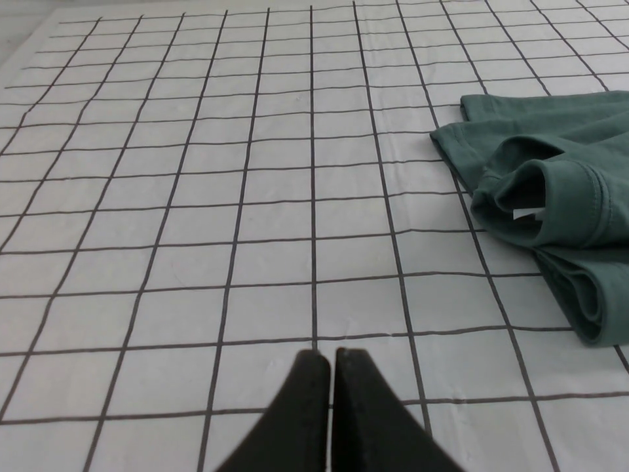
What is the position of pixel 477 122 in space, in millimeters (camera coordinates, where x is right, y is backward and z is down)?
(116, -422, -81)

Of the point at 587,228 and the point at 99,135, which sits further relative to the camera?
the point at 99,135

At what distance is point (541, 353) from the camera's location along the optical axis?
274 mm

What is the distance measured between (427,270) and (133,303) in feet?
0.52

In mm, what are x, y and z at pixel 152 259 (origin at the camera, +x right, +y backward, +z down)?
(-94, -344, 14)

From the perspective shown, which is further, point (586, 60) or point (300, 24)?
point (300, 24)

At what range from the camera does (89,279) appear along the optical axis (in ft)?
1.10

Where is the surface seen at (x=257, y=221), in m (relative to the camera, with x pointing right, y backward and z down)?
(-0.035, -0.367, -0.009)

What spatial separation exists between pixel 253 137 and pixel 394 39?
0.22 metres

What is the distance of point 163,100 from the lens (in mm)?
505

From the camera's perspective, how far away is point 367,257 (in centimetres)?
33.4

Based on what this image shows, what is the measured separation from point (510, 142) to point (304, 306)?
0.575ft

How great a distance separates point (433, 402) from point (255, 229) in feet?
0.51

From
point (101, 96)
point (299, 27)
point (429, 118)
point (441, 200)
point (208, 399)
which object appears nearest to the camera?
point (208, 399)

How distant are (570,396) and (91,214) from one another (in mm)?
296

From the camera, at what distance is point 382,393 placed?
0.312 feet

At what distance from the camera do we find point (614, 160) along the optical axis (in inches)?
13.76

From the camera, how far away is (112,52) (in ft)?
1.95

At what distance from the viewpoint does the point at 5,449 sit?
9.94 inches

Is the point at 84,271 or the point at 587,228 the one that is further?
the point at 84,271

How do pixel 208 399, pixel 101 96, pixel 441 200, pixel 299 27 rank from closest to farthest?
pixel 208 399 → pixel 441 200 → pixel 101 96 → pixel 299 27

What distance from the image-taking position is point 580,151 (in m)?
0.35

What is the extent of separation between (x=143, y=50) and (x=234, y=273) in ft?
1.17
